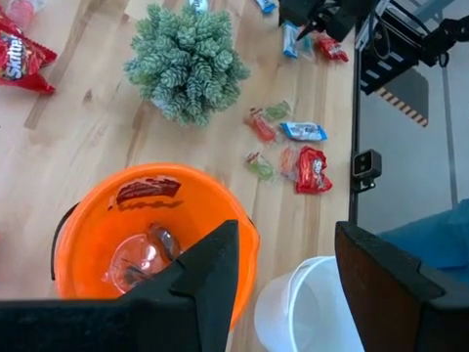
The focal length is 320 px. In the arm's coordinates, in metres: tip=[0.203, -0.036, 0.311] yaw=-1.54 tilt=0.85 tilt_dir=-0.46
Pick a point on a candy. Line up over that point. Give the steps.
Candy: pixel (23, 55)
Spot straight below the gripper: (140, 282)
Offset right in the image ~ -0.165 m
Offset up in the image ~ 0.239 m
Image right, in the arm's axes = (cos(yaw), sin(yaw)) = (cos(-1.54), sin(-1.54)) = (0.031, -1.000)
Image up, in the arm's axes = (-sin(yaw), cos(yaw)) = (1.000, 0.031)
Move = offset right * image right + offset up * image up = -0.165 * (0.031, -1.000) + 0.239 * (1.000, 0.031) = (0.234, 0.172) m
Target = tip + move = (0.203, -0.036) + (0.234, 0.172) = (0.437, 0.136) m
Distance to move = sqrt(0.234**2 + 0.172**2) = 0.290 m
Lined up before moving (within 0.02 m)? 0.290 >= 0.02, so no
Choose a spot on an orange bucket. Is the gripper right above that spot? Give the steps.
Orange bucket: pixel (166, 195)
Spot straight below the gripper: (140, 282)
Offset right in the image ~ 0.004 m
Offset up in the image ~ 0.085 m
Image right, in the arm's axes = (cos(yaw), sin(yaw)) = (cos(-1.54), sin(-1.54)) = (0.031, -1.000)
Image up, in the arm's axes = (-sin(yaw), cos(yaw)) = (1.000, 0.031)
Move = offset right * image right + offset up * image up = 0.004 * (0.031, -1.000) + 0.085 * (1.000, 0.031) = (0.085, -0.001) m
Target = tip + move = (0.203, -0.036) + (0.085, -0.001) = (0.288, -0.037) m
Distance to move = sqrt(0.085**2 + (-0.001)**2) = 0.085 m
Lined up (within 0.02 m)? 0.085 >= 0.02, so no
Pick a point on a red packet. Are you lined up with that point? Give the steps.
Red packet: pixel (314, 184)
Spot straight below the gripper: (140, 282)
Offset right in the image ~ 0.254 m
Offset up in the image ~ 0.163 m
Image right, in the arm's axes = (cos(yaw), sin(yaw)) = (cos(-1.54), sin(-1.54)) = (0.031, -1.000)
Image up, in the arm's axes = (-sin(yaw), cos(yaw)) = (1.000, 0.031)
Move = offset right * image right + offset up * image up = 0.254 * (0.031, -1.000) + 0.163 * (1.000, 0.031) = (0.171, -0.249) m
Target = tip + move = (0.203, -0.036) + (0.171, -0.249) = (0.374, -0.285) m
Distance to move = sqrt(0.171**2 + (-0.249)**2) = 0.302 m
Lined up (within 0.02 m)? 0.302 >= 0.02, so no
